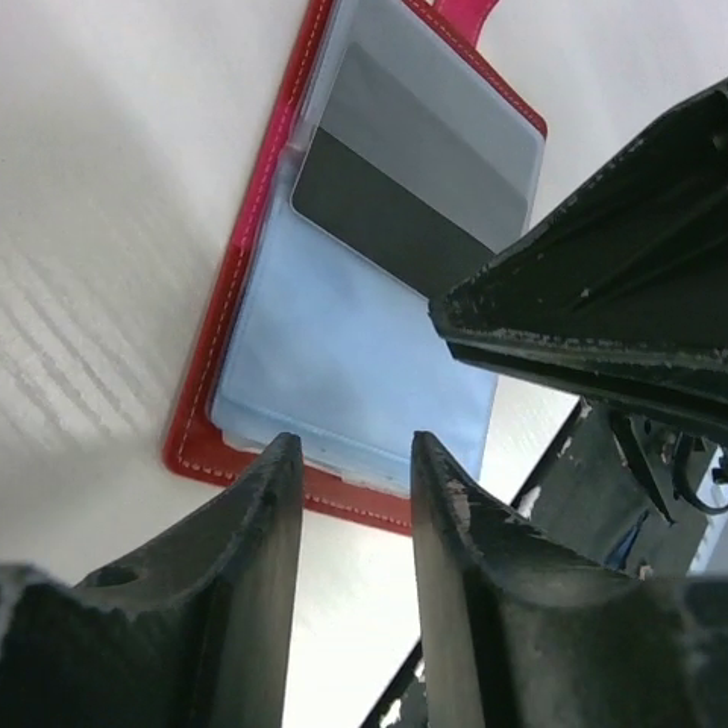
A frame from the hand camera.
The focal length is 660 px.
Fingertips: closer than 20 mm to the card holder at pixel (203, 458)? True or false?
False
